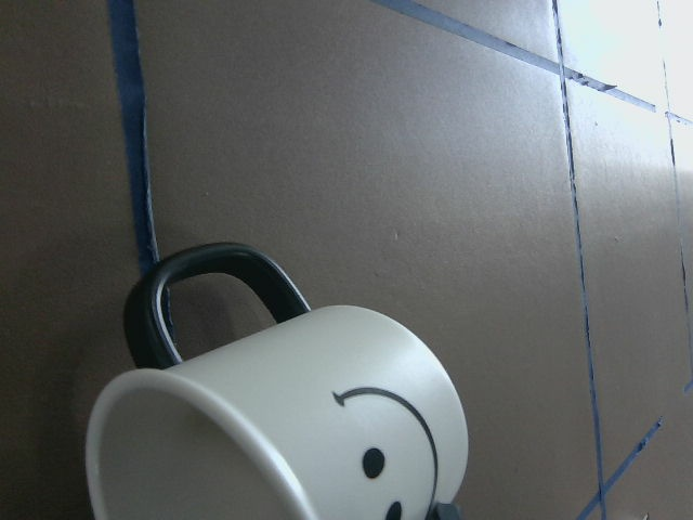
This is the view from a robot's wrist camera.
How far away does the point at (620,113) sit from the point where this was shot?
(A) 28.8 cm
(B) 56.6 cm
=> B
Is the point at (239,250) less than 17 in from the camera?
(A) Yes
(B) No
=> A
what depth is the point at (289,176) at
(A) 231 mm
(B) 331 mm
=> A
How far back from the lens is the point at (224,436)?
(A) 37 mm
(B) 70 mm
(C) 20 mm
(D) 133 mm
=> D
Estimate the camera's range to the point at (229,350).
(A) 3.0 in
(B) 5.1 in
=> B
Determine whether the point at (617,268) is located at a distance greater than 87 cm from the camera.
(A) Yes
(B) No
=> B
